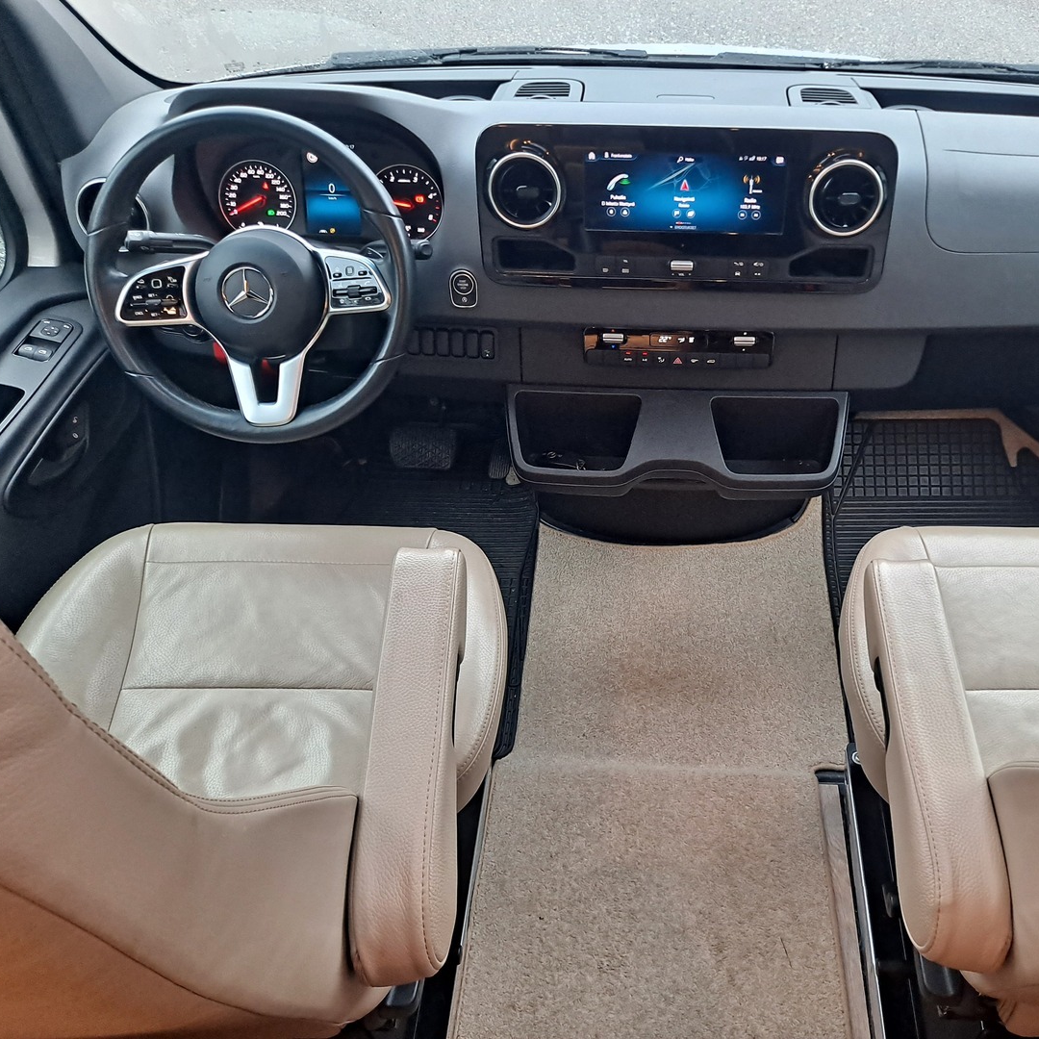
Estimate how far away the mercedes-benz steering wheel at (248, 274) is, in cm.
117.9
